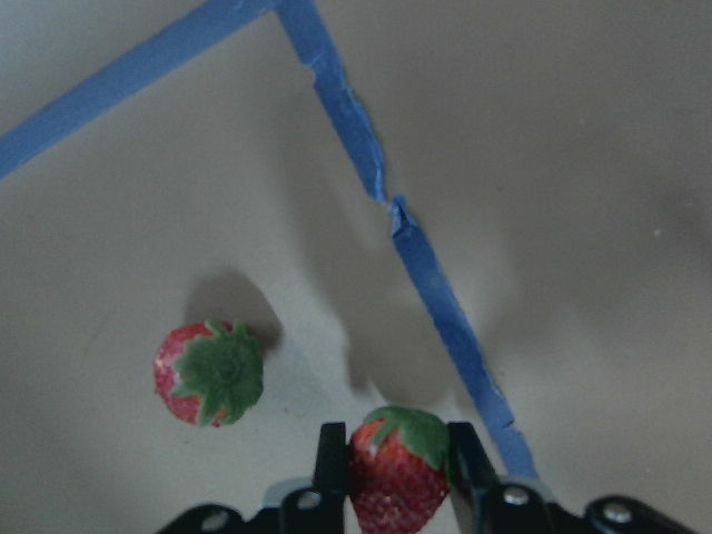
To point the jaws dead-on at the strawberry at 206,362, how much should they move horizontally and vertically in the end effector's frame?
Needs 5.6 cm to the left and 3.2 cm up to point at the strawberry at 206,362.
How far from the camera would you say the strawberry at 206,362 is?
Close to 15.0 cm.
